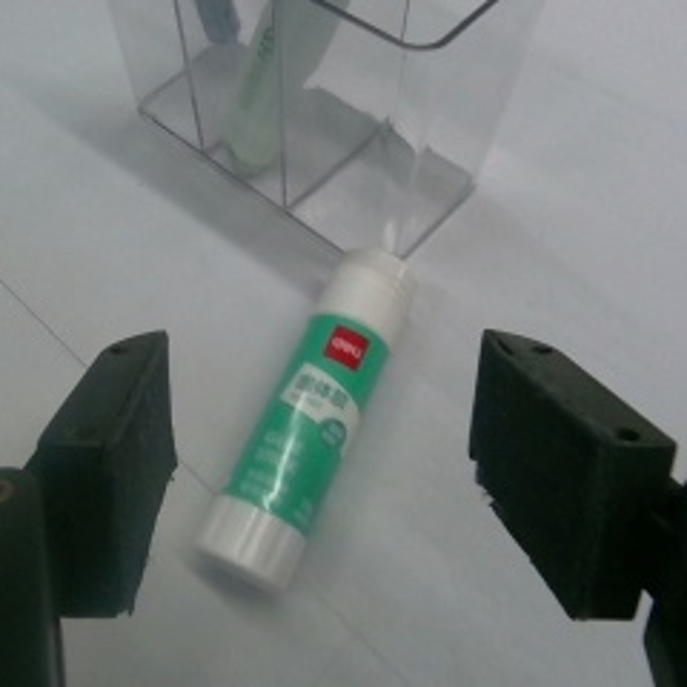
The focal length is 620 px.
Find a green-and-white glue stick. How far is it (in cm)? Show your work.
Position in the image: (307, 416)
Opposite edges: (235, 573), (394, 255)
Span in the image = √((394 − 235)² + (573 − 255)²) = 356 px
Physical span ≈ 9.7 cm
Distance from the camera = focal length × physical span / span in the image = 620 × 9.7 / 356 = 16.9 cm
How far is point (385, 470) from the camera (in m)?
0.176
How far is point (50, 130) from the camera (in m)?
0.246
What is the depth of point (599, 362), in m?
0.189
